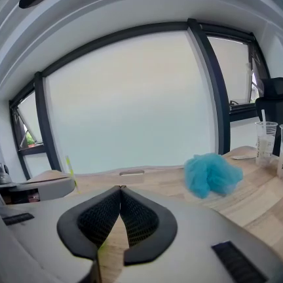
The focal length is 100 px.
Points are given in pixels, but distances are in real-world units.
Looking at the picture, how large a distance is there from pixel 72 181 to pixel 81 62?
1031 mm

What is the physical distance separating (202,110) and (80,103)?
3.328 ft

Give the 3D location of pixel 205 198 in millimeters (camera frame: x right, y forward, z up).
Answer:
(180, 239, -154)

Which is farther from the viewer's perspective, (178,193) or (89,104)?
(89,104)

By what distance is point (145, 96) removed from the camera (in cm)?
71.3

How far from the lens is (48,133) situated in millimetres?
737

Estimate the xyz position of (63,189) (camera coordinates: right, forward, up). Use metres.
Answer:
(-0.112, 0.111, -0.075)

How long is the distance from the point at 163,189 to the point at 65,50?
122.5cm

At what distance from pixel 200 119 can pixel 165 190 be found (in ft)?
2.211

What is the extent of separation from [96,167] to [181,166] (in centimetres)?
74.4

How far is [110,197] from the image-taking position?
0.284 feet

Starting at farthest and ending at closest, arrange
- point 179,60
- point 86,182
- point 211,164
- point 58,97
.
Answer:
1. point 58,97
2. point 179,60
3. point 86,182
4. point 211,164

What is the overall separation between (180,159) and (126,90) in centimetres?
70.6

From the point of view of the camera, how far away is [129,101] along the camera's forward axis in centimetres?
72.2

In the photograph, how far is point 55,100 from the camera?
0.714 metres

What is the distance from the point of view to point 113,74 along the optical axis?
672 mm

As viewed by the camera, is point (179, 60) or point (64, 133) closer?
point (179, 60)

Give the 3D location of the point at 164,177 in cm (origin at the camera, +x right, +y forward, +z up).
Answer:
(9.1, 37.5, -13.7)

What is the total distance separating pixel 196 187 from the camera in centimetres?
26.2

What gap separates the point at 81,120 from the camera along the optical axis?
0.759 metres

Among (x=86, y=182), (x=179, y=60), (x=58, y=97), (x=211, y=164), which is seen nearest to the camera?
(x=211, y=164)

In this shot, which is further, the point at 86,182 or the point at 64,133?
the point at 64,133

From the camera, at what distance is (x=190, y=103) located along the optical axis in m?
0.719
